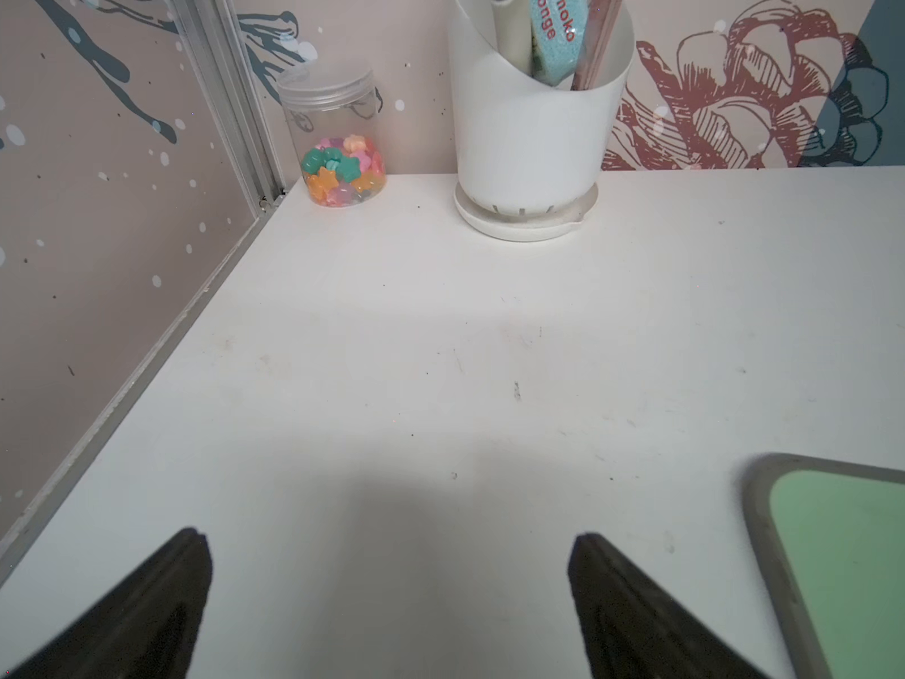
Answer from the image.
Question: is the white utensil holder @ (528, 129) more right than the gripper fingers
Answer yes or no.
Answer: yes

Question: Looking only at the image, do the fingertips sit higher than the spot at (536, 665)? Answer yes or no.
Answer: Yes.

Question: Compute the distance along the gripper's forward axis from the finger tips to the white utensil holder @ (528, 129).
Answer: 215 millimeters forward.

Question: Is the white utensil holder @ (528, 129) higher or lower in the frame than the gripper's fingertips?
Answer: Higher.

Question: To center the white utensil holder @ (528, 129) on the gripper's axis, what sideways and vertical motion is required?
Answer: 86 millimeters right, then 87 millimeters up.

